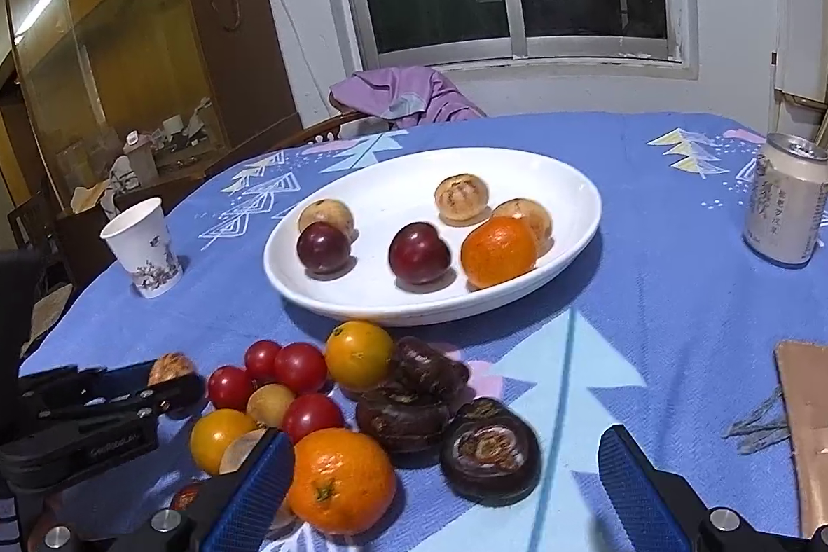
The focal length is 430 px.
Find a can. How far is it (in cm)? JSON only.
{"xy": [794, 167], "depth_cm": 21.2}
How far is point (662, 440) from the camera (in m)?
0.176
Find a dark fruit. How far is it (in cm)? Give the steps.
Location: (419, 256)
Edge pixels: (401, 229), (434, 280)
Size in the image = sqrt((434 - 401)^2 + (280 - 229)^2) = 61 px
Real size ≈ 3.8 cm
Depth = focal length * real size / size in the image = 430 * 3.8 / 61 = 26.8 cm
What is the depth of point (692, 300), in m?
0.245
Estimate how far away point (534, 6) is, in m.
1.124
